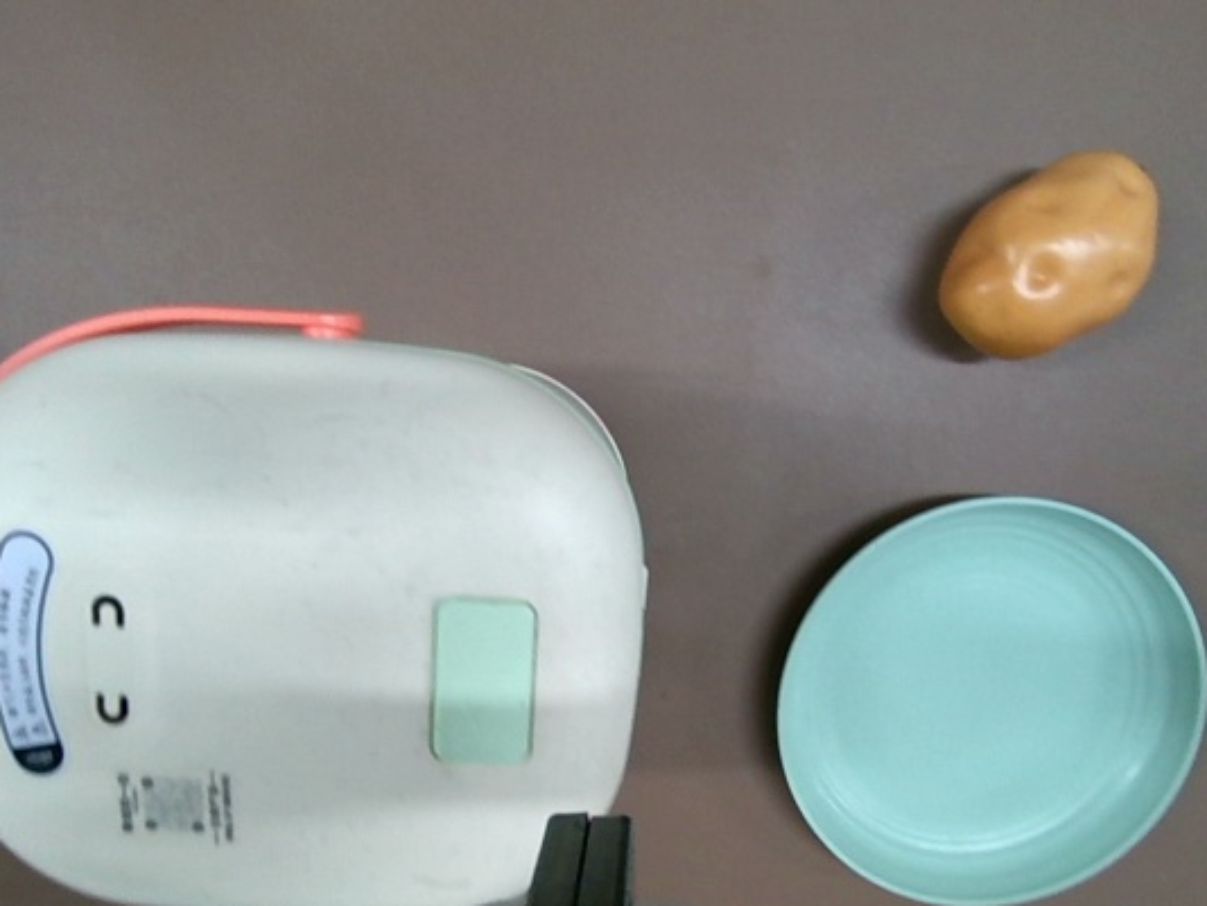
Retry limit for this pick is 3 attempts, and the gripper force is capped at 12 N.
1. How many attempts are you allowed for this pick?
3 attempts
2. Determine whether the button located at (487, 681) is narrower than 0.01 m.
No
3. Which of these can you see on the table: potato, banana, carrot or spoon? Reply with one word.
Potato
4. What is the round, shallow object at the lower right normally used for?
Holding or serving food
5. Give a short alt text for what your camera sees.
Rice cooker, potato and teal plate on a table
